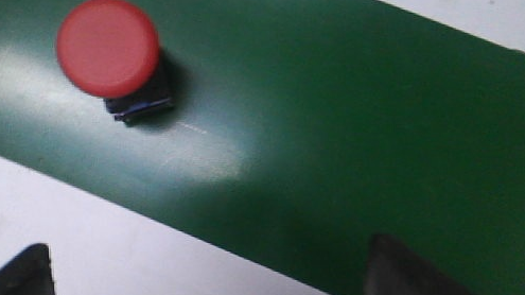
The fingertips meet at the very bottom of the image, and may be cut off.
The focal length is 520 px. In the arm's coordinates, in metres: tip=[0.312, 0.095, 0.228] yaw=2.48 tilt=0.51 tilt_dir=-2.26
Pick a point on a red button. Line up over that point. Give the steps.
Red button: at (107, 38)
Going straight down, the gripper lands at: (213, 246)
Gap right in the picture ≈ -0.034 m
Gap up in the picture ≈ 0.073 m
Picture right, in the arm's axes = (cos(yaw), sin(yaw)) = (cos(2.48), sin(2.48)) = (-0.789, 0.614)
Picture up, in the arm's axes = (-sin(yaw), cos(yaw)) = (-0.614, -0.789)
Move = gap right × picture right + gap up × picture up = -0.034 × (-0.789, 0.614) + 0.073 × (-0.614, -0.789) = (-0.018, -0.078) m
Goal = tip + move = (0.312, 0.095) + (-0.018, -0.078) = (0.294, 0.017) m
Distance to move = √((-0.018)² + (-0.078)²) = 0.080 m
Already lined up (within 0.02 m)? 0.080 ≥ 0.02, so no
